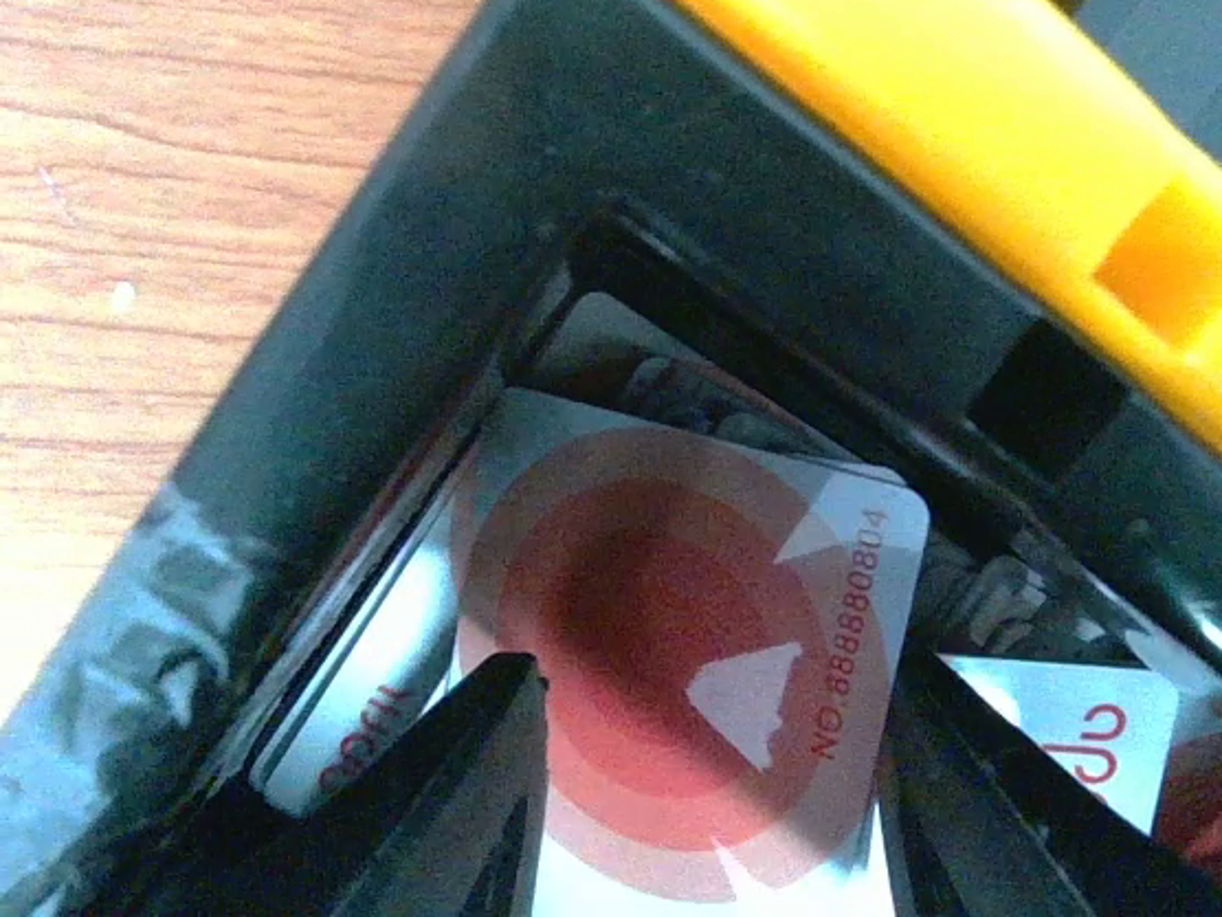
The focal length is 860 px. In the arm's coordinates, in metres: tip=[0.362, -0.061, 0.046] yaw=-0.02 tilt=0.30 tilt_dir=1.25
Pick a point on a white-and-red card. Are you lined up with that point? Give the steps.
White-and-red card: at (706, 592)
Where the gripper would land: (704, 686)
Error right in the image: about 0.001 m
Error up in the image: about 0.011 m
Image right, in the arm's axes = (cos(yaw), sin(yaw)) = (cos(-0.02), sin(-0.02)) = (1.000, -0.020)
Image up, in the arm's axes = (-sin(yaw), cos(yaw)) = (0.020, 1.000)
Move = error right * image right + error up * image up = 0.001 * (1.000, -0.020) + 0.011 * (0.020, 1.000) = (0.001, 0.011) m
Goal = tip + move = (0.362, -0.061) + (0.001, 0.011) = (0.363, -0.050) m
Distance to move = sqrt(0.001^2 + 0.011^2) = 0.011 m
Lined up (within 0.02 m)? 0.011 < 0.02, so yes
